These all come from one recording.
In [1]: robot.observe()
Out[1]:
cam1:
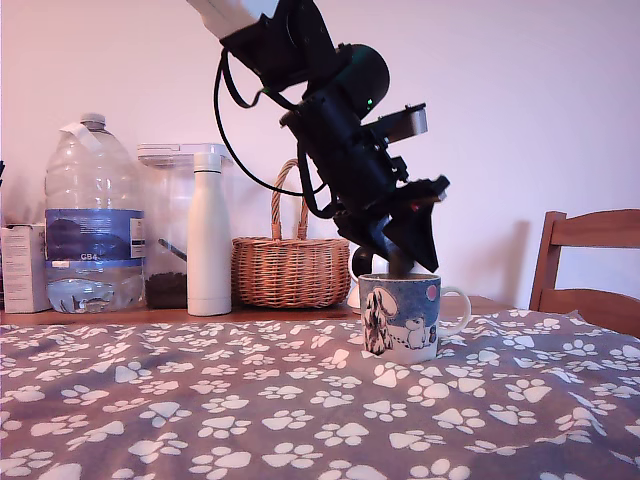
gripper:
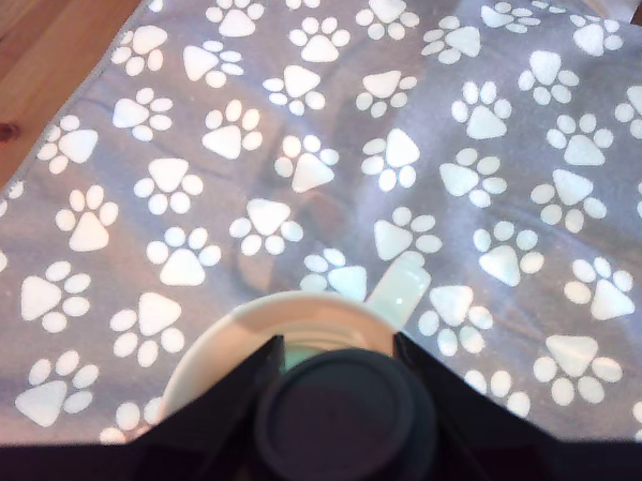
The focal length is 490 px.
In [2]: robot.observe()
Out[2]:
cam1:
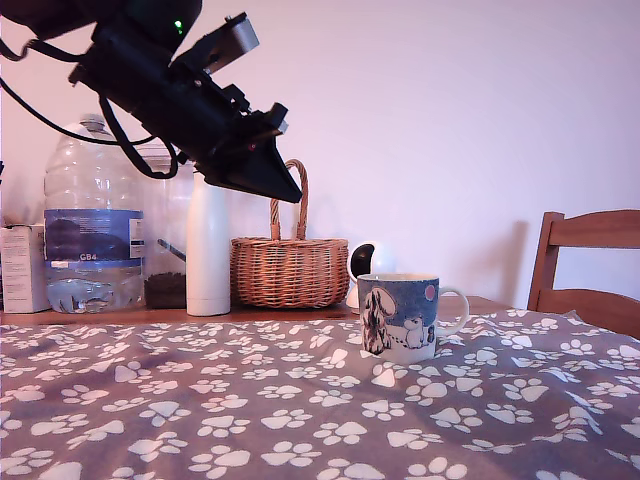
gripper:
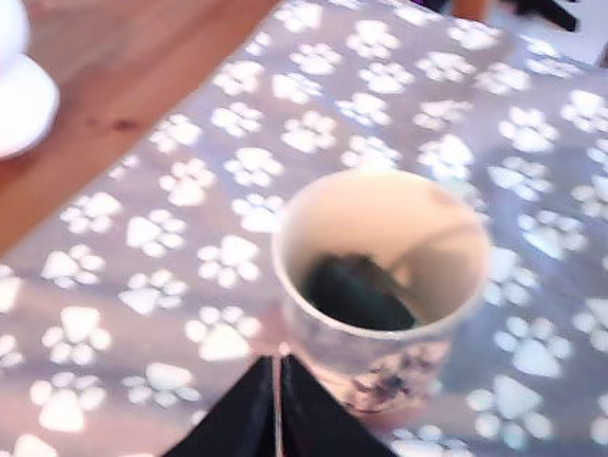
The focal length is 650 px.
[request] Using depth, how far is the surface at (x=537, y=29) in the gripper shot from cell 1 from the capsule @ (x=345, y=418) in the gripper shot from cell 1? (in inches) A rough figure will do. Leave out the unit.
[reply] 11
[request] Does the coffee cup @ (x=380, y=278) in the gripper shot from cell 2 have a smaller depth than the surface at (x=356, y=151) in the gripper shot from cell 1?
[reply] nope
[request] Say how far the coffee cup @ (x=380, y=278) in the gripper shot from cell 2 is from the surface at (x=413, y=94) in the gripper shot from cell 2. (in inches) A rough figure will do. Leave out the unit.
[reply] 7
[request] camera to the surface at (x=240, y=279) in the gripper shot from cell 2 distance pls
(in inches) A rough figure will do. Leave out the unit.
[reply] 13
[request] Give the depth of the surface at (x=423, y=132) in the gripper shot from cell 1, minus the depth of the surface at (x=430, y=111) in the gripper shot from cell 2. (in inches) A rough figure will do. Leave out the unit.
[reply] -7
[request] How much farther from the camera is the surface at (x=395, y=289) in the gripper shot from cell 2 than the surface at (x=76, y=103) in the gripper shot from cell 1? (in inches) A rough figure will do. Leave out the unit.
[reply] 2
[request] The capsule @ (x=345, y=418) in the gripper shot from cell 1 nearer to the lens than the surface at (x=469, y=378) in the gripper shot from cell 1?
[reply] yep
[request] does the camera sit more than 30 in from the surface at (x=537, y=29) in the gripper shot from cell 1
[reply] nope
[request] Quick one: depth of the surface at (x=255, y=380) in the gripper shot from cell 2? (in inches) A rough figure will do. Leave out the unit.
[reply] 5
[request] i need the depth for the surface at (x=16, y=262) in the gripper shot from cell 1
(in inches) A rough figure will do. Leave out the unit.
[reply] 9
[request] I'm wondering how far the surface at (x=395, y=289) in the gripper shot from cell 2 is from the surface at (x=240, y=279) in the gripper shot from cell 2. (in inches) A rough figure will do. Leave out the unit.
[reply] 3
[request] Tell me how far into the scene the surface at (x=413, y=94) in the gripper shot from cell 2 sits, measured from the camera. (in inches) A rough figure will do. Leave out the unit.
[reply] 17
